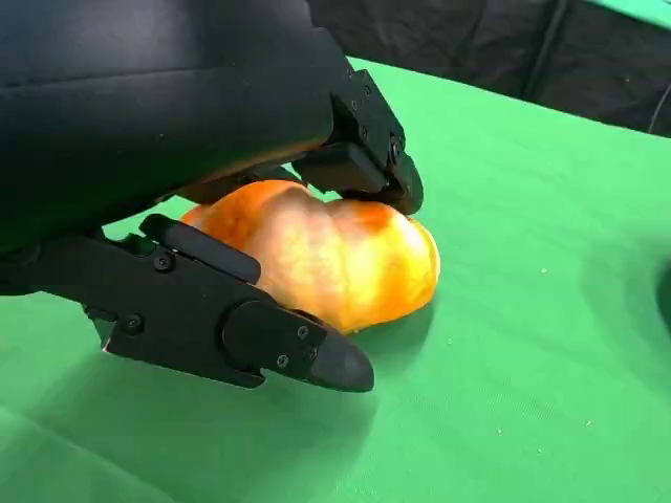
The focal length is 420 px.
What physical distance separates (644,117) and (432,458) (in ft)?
3.079

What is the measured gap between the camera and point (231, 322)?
0.090 m

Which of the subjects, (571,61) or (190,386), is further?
(571,61)

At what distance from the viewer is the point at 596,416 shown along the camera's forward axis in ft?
0.490

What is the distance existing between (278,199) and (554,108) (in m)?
0.913

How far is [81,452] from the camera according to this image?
0.401ft

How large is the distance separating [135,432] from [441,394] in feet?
0.341

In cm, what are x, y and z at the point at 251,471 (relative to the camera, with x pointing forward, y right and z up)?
(12.3, -2.7, -6.6)

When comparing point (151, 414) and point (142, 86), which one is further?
point (151, 414)

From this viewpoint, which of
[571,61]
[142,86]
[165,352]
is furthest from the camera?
[571,61]

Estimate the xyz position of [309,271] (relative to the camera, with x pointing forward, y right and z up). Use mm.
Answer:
(128, -10, -6)

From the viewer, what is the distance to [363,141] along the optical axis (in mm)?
119

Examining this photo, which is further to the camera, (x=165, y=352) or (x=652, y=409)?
(x=652, y=409)

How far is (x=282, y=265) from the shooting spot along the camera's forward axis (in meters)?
0.126

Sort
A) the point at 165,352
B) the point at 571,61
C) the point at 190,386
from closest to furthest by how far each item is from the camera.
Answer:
the point at 165,352 < the point at 190,386 < the point at 571,61

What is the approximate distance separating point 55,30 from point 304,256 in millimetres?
85

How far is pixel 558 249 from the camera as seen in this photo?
23.6cm

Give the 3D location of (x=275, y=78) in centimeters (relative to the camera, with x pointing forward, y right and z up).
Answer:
(7.8, -1.2, 3.3)

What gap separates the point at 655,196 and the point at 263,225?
0.319 m

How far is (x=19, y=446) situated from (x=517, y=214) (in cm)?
26.6

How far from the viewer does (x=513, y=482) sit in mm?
127

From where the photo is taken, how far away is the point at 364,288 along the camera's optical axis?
137 mm

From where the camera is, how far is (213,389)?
143mm
